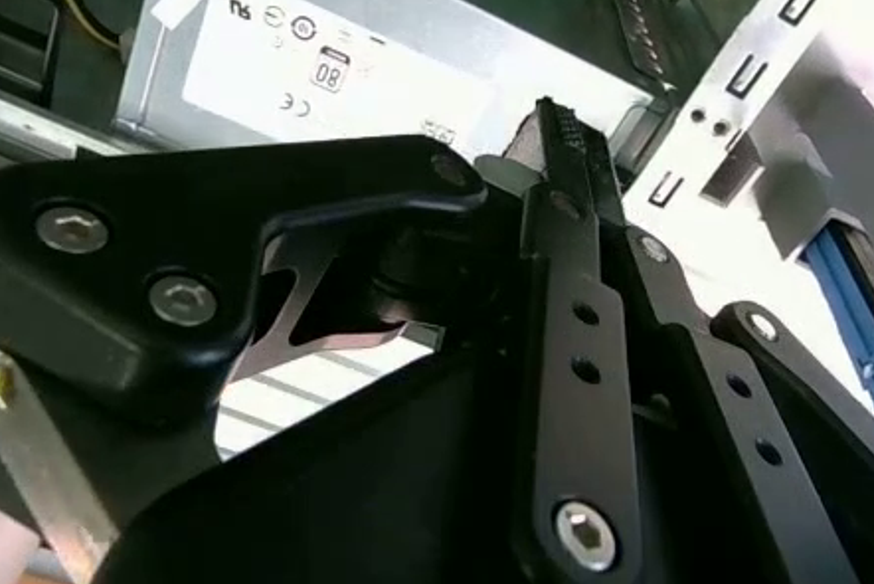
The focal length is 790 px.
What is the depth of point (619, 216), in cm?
13.6
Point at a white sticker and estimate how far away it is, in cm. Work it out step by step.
Position in the image: (287, 70)
Edge pixels: (200, 30), (456, 146)
Apparent size = sqrt((456 - 200)**2 + (146 - 30)**2) = 281 px
Real size ~ 7.6 cm
Depth = focal length * real size / apparent size = 790 * 7.6 / 281 = 21.4 cm
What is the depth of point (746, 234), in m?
0.423
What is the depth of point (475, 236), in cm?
11.6
